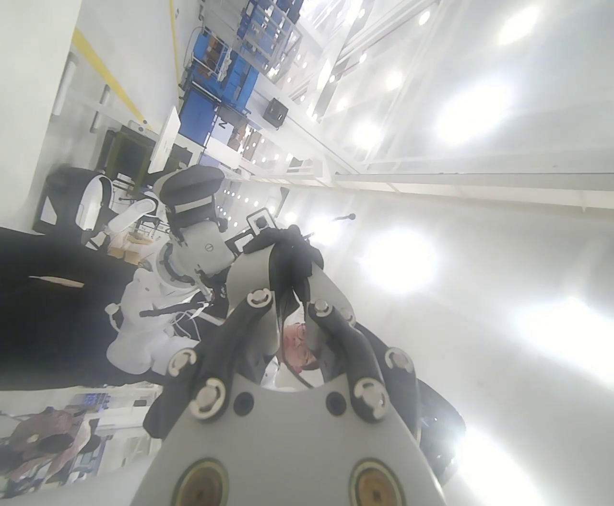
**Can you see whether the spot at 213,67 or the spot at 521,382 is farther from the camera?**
The more distant is the spot at 213,67.

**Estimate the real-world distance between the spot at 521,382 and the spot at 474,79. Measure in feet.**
It's about 17.5 feet.

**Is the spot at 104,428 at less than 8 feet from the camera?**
nope

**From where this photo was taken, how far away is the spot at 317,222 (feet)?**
The depth is 23.4 feet.

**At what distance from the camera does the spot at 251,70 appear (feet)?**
Around 15.1 feet.

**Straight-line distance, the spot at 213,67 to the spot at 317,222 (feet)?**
It comes to 15.1 feet.

